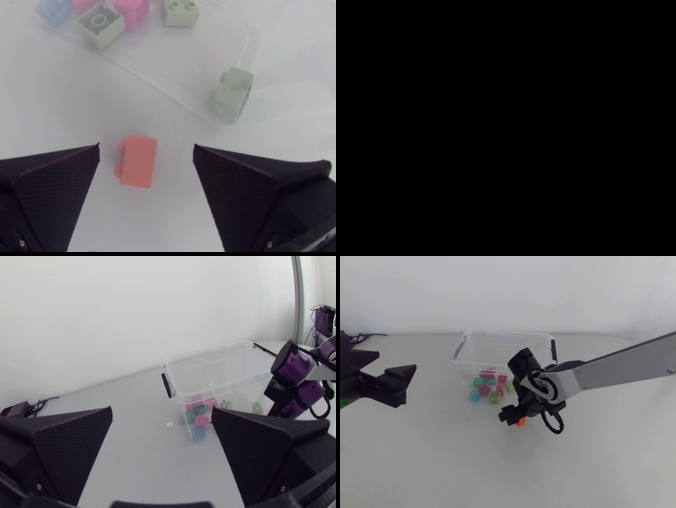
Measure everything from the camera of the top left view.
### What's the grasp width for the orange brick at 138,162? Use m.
I'd estimate 0.019 metres.

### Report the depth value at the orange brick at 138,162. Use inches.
The orange brick at 138,162 sits about 4.1 inches away.

